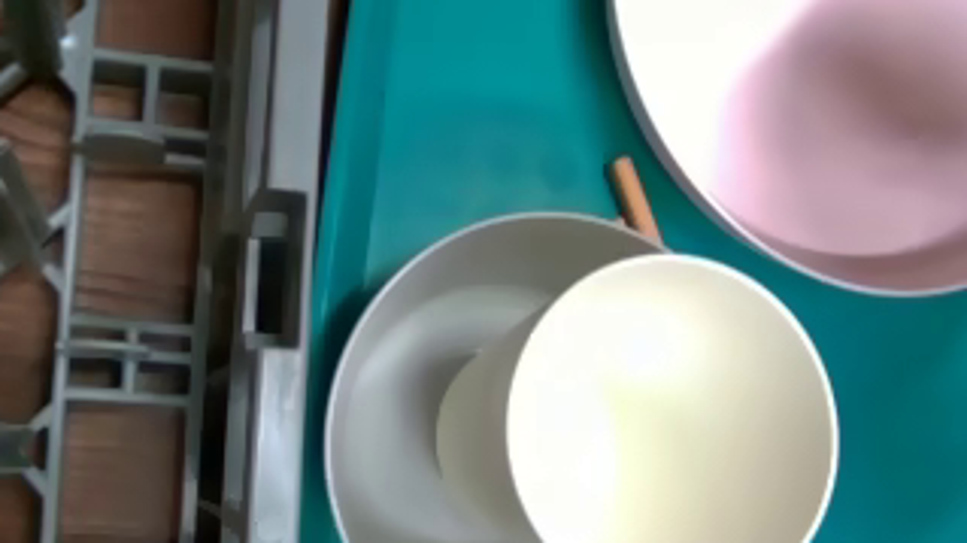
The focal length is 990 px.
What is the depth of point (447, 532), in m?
0.288
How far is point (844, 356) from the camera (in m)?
0.320
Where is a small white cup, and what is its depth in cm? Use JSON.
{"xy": [635, 420], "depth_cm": 21.6}
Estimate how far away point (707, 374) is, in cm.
22.2
